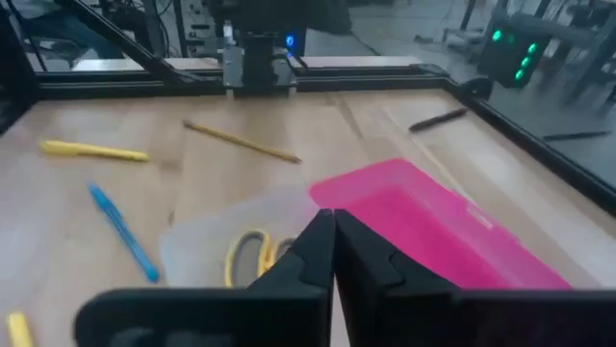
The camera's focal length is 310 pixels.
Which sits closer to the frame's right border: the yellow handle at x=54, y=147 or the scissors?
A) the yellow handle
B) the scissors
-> B
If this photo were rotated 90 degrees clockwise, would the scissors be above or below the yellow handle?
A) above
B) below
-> B
